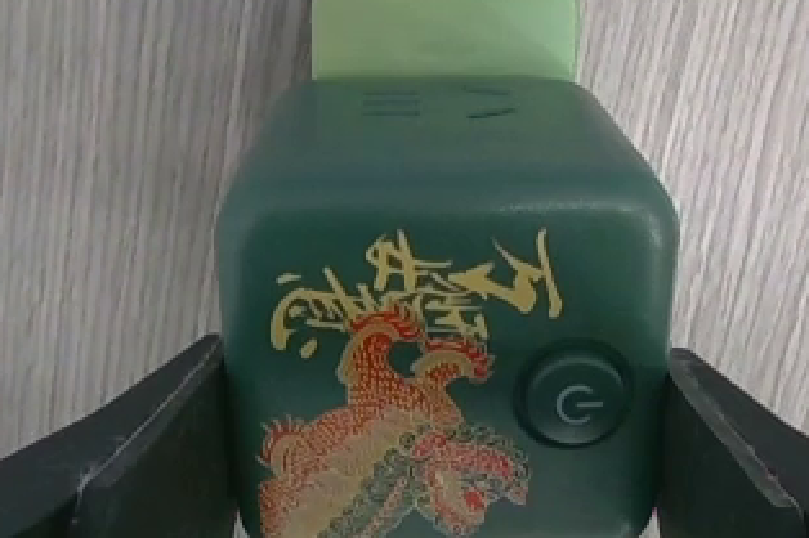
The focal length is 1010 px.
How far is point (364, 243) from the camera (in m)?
0.12
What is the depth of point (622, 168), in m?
0.12
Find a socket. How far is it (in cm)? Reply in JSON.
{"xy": [436, 19], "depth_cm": 16.7}
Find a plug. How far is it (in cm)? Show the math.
Pixel: (441, 328)
Opposite edges: (222, 326), (668, 313)
Size in pixels = √((668 − 222)² + (326 − 313)²) = 446 px
Real size ≈ 5.5 cm
Depth = focal length × real size ÷ size in pixels = 1010 × 5.5 ÷ 446 = 12.5 cm
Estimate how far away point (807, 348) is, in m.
0.24
